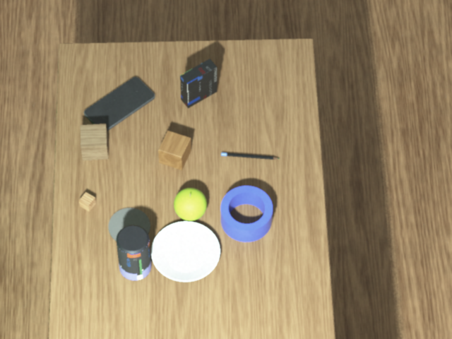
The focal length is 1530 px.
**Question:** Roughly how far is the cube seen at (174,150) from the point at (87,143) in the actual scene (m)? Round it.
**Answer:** 0.2

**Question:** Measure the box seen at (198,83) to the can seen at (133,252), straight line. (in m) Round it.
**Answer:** 0.5

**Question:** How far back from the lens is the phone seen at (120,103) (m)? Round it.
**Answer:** 3.4

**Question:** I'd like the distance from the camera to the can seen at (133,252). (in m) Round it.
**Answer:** 3.0

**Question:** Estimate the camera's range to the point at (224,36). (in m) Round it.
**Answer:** 4.2

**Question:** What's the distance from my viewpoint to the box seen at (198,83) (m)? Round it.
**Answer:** 3.3

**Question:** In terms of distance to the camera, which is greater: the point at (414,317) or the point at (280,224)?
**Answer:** point at (414,317)

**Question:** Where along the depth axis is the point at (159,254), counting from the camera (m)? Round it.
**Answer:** 3.2

